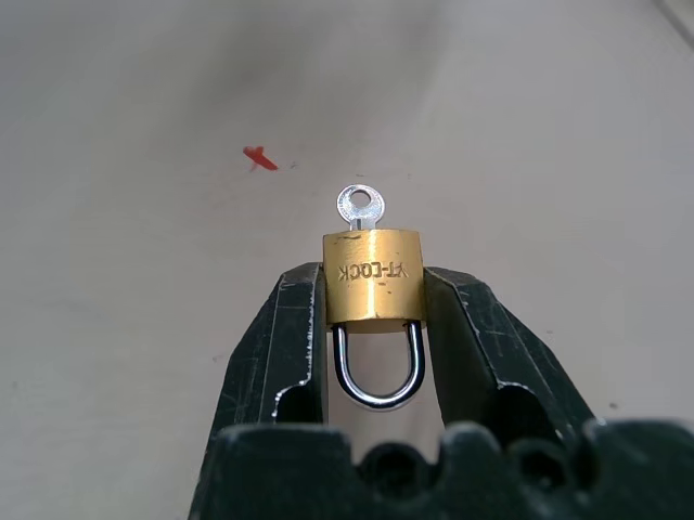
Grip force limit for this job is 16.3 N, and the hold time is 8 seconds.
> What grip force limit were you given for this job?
16.3 N
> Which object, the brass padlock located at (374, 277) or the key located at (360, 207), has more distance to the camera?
key
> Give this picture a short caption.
Padlock held between dark gripper jaws
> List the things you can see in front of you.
Padlock, key, gripper jaws, pale surface, red mark
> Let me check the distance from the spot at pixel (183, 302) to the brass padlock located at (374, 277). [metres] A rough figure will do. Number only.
0.07
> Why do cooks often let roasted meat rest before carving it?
Resting helps the meat keep more of its juices when it is cut.
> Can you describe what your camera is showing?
Two dark gripper jaws are holding a brass-coloured padlock upside down with a key in it, above a pale surface with a small red mark.
